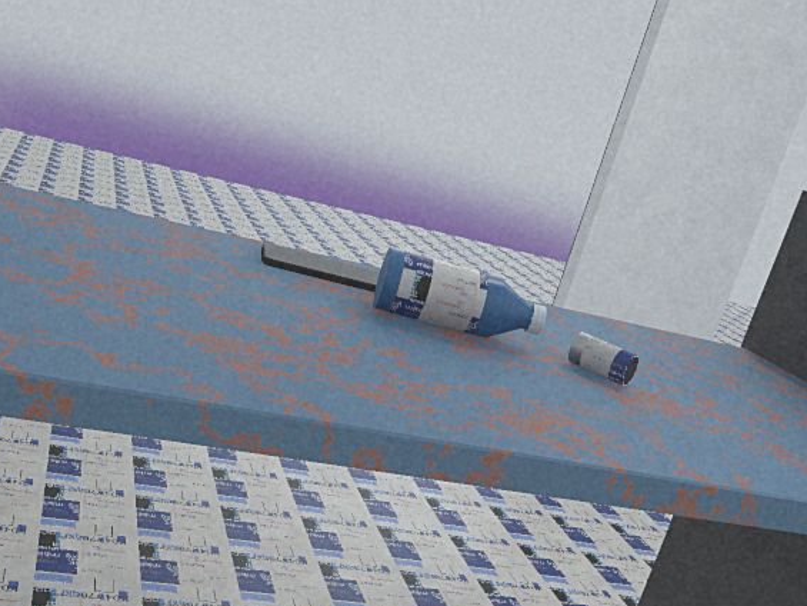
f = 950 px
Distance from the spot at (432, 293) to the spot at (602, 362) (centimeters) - 18 centimetres
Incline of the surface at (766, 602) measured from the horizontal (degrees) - 90°
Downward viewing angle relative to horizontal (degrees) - 13°
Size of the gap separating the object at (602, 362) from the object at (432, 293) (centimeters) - 3 centimetres
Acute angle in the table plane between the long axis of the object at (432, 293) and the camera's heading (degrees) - 82°
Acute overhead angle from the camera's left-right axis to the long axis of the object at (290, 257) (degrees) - 9°
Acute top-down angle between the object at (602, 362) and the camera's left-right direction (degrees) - 36°
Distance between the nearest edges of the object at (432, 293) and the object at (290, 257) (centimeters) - 4 centimetres
